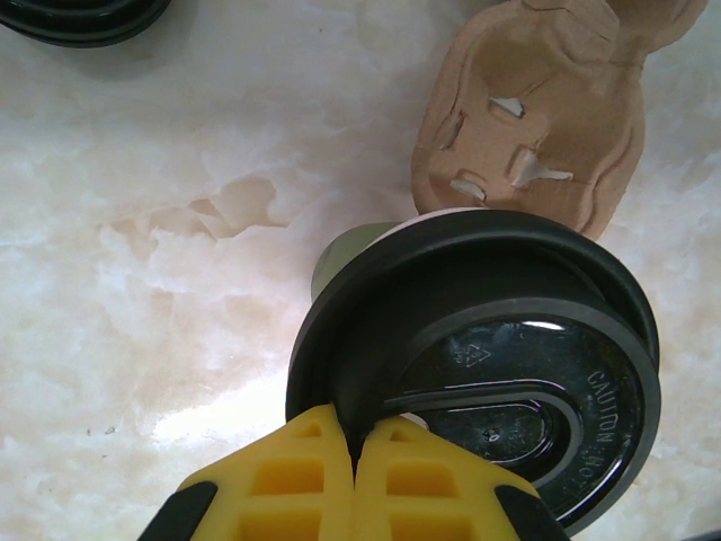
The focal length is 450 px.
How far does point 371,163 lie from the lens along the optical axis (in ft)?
0.737

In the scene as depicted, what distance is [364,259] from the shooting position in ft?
0.298

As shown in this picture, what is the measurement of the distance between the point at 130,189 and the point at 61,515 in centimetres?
16.7

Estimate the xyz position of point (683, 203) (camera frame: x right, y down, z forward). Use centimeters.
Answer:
(20.6, -4.4, 27.3)

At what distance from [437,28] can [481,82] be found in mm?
35

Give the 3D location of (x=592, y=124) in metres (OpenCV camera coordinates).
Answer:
(0.116, -0.073, 0.213)

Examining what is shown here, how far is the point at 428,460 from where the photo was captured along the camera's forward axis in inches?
2.83

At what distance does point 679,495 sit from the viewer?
318 mm

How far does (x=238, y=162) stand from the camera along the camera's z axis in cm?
21.0

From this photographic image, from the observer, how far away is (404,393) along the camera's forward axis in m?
0.086

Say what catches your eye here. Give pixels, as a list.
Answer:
- green cup (341, 244)

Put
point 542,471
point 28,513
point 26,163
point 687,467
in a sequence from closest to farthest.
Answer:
point 542,471
point 26,163
point 28,513
point 687,467

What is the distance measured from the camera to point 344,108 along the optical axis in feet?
0.711

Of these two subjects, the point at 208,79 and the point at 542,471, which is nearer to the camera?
the point at 542,471

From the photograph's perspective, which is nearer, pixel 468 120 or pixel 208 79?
pixel 208 79

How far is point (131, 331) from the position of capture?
0.698ft

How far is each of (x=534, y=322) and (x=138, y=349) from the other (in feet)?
0.634

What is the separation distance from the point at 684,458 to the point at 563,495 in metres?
0.287
